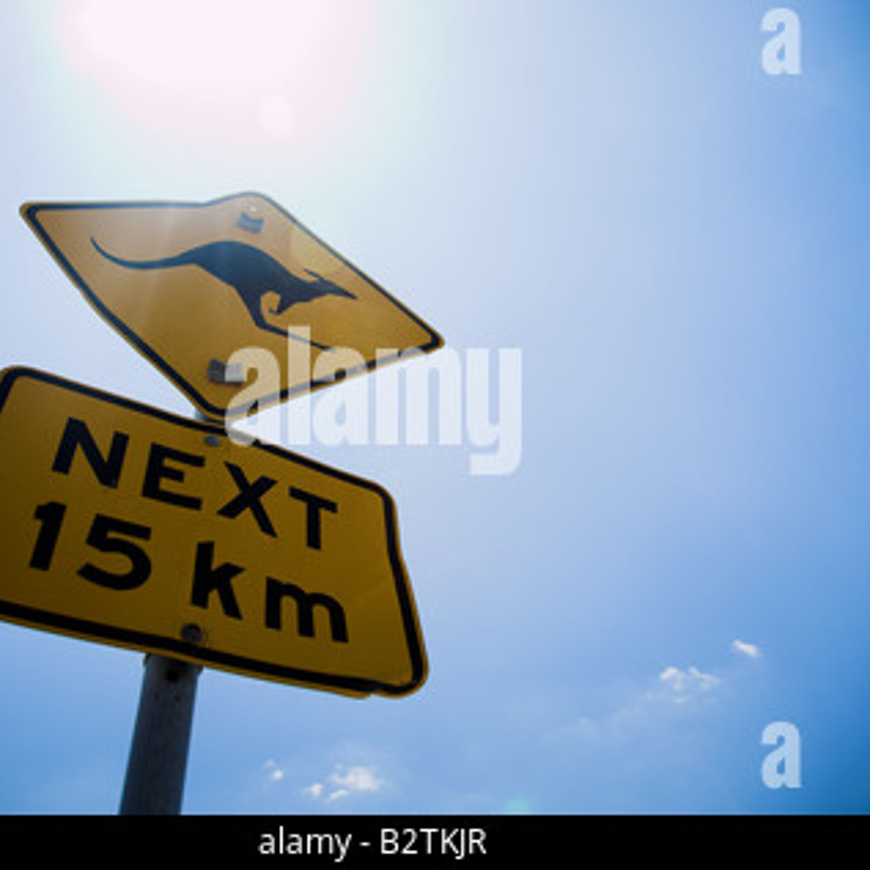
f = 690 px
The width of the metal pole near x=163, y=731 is 0.068 meters.
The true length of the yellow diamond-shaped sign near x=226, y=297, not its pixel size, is 0.843 meters.
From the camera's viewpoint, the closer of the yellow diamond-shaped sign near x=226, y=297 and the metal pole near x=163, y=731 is the metal pole.
